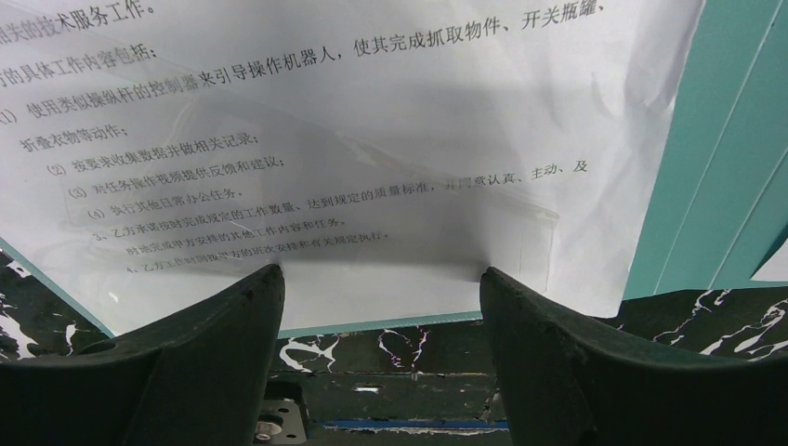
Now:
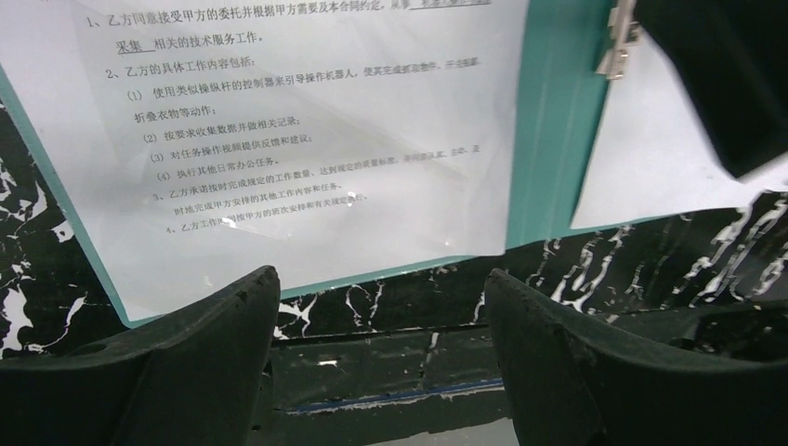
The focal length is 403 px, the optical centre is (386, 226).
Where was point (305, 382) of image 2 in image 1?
[342, 402]
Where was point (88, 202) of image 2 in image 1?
[24, 240]
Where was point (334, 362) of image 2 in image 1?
[374, 389]
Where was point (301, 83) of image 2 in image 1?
[243, 79]
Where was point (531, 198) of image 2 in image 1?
[682, 237]
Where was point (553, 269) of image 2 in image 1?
[704, 328]
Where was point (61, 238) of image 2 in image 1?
[21, 273]
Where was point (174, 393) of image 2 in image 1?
on the gripper
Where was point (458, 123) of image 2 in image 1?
[547, 126]
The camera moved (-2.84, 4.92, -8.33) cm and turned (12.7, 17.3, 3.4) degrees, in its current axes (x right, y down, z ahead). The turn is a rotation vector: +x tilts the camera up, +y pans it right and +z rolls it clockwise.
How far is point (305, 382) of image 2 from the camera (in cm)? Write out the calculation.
Match in image 1: (342, 402)
Lens distortion: small
Corrected for the turn = (342, 402) rotated by (-12.7, -17.3, -3.4) degrees = (210, 552)
Parallax in y = 552 - 382 = 170 px
Pixels from centre = 552 - 226 = 326 px
Depth = (focal length * move down - pixels from centre * move ahead) / parallax = (403 * 4.92 - 326 * (-8.33)) / 170 = (1982.76 - (-2715.58)) / 170 = 4698.34 / 170 = 27.6 cm
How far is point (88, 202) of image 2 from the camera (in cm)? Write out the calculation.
Match in image 1: (24, 240)
Lens distortion: small
Corrected for the turn = (24, 240) rotated by (-12.7, -17.3, -3.4) degrees = (-319, 400)
Parallax in x = -319 - 88 = -407 px
Pixels from centre = -319 - 386 = -705 px
Depth = (focal length * move right - pixels from centre * move ahead) / parallax = (403 * (-2.84) - (-705) * (-8.33)) / (-407) = (-1144.52 - 5872.65) / (-407) = -7017.17 / (-407) = 17.2 cm
